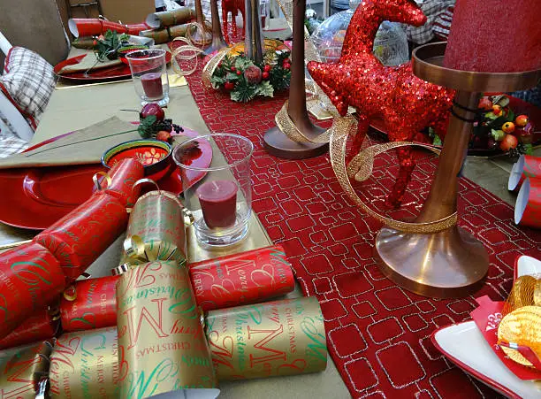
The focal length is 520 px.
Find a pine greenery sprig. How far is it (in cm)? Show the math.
Position in the image: (249, 88)
Endpoints: (210, 81), (290, 70)
Apparent size = sqrt((290 - 210)^2 + (81 - 70)^2) = 81 px
Actual size: about 15.3 cm
Depth = focal length * actual size / apparent size = 520 * 15.3 / 81 = 98.2 cm
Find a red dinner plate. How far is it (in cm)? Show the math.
Position in the image: (97, 72)
Endpoints: (55, 72), (170, 61)
Apparent size = sqrt((170 - 55)^2 + (72 - 61)^2) = 116 px
Actual size: about 25.0 cm
Depth = focal length * actual size / apparent size = 520 * 25.0 / 116 = 112.1 cm
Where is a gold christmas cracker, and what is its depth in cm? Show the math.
Position in the image: (268, 339)
Endpoints: (210, 345), (324, 333)
Apparent size = sqrt((324 - 210)^2 + (345 - 333)^2) = 115 px
Actual size: about 9.7 cm
Depth = focal length * actual size / apparent size = 520 * 9.7 / 115 = 43.9 cm
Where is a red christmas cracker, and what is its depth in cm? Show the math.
Position in the image: (205, 284)
Endpoints: (60, 310), (290, 270)
Apparent size = sqrt((290 - 60)^2 + (310 - 270)^2) = 233 px
Actual size: about 21.4 cm
Depth = focal length * actual size / apparent size = 520 * 21.4 / 233 = 47.8 cm
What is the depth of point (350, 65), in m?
0.613
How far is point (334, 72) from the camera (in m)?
0.624
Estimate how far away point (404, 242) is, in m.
0.553
